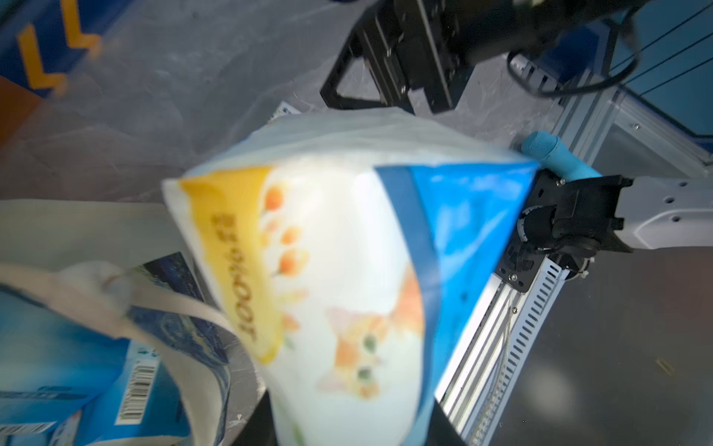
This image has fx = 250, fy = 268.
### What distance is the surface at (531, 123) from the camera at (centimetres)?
It's roughly 46.0 cm from the lens.

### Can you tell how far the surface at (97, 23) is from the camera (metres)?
Looks like 0.407 m.

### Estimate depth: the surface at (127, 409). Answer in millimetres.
The surface at (127, 409) sits about 208 mm away.

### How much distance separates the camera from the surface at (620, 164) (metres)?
0.469 m.

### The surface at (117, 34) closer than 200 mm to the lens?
No.

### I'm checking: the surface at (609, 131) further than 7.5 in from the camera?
Yes.

